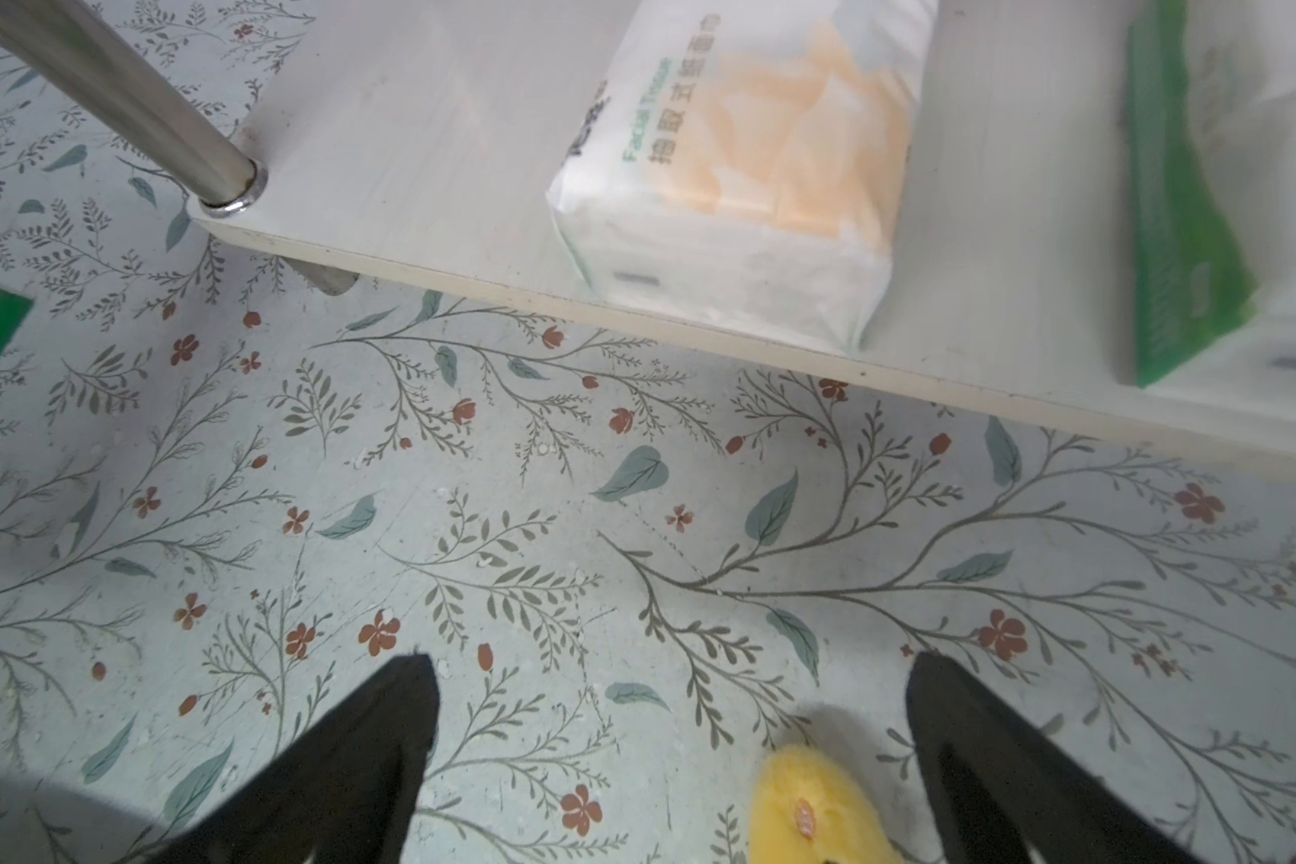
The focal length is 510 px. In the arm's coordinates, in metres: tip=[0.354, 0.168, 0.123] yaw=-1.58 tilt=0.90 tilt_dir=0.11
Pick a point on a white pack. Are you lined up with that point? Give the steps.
White pack: pixel (725, 194)
Spot straight below the gripper: (714, 669)
Error right in the image ≈ 0.013 m
Error up in the image ≈ 0.096 m
Image right, in the arm's axes = (cos(yaw), sin(yaw)) = (cos(-1.58), sin(-1.58)) = (-0.009, -1.000)
Image up, in the arm's axes = (-sin(yaw), cos(yaw)) = (1.000, -0.009)
Move = error right · image right + error up · image up = 0.013 · (-0.009, -1.000) + 0.096 · (1.000, -0.009) = (0.096, -0.014) m
New position = tip + move = (0.354, 0.168) + (0.096, -0.014) = (0.450, 0.154) m
Length of the move = √(0.096² + (-0.014)²) = 0.097 m
Lined up (within 0.02 m)? 0.097 ≥ 0.02, so no
